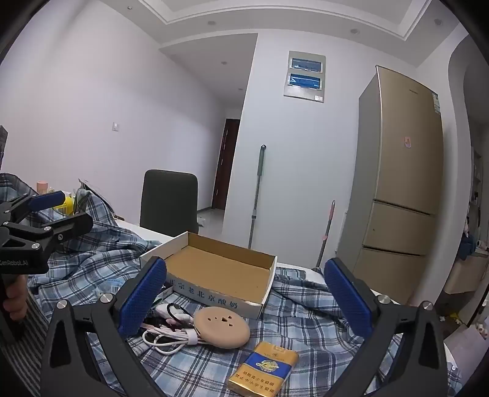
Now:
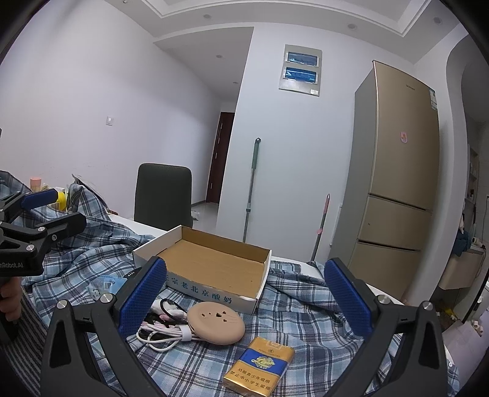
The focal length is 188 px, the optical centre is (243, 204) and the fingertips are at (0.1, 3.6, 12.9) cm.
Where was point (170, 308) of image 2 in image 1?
[176, 312]
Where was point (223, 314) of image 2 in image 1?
[228, 319]
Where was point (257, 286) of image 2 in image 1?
[262, 291]
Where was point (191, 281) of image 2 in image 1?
[198, 286]
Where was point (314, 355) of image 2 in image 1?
[317, 360]
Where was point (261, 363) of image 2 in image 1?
[266, 366]
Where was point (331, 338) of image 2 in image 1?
[335, 342]
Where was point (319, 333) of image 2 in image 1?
[323, 338]
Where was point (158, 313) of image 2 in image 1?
[165, 317]
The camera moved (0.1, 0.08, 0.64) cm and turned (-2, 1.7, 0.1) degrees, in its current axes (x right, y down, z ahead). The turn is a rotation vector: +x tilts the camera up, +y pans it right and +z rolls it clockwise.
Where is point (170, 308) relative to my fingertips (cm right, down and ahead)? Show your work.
In image 1: (176, 312)
Lens distortion: too large to triangulate
Estimated depth ≈ 21.5 cm
Right of the camera ≈ -10.0 cm
Down from the camera ≈ 14.4 cm
From the fingertips = (right, down, depth) − fingertips = (-10.0, 14.4, 21.5) − (0.1, 3.6, 12.9) = (-10.1, 10.8, 8.6) cm
Would the fingertips close on that exact spot? no
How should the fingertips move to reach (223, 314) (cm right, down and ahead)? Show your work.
In image 1: (228, 319)
Lens distortion: too large to triangulate
Estimated depth ≈ 23.5 cm
Right of the camera ≈ -2.9 cm
Down from the camera ≈ 15.8 cm
From the fingertips = (right, down, depth) − fingertips = (-2.9, 15.8, 23.5) − (0.1, 3.6, 12.9) = (-3.0, 12.2, 10.6) cm
Would the fingertips close on that exact spot? no
